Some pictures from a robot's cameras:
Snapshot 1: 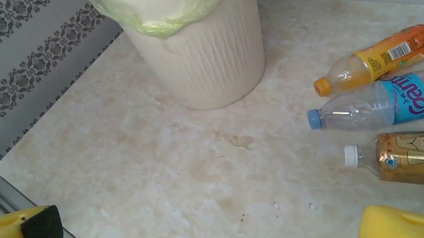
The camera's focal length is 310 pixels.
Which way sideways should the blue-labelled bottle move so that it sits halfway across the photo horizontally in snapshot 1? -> Left
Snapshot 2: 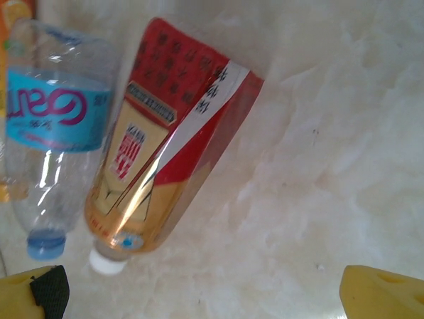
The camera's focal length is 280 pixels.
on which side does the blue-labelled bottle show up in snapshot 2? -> Left
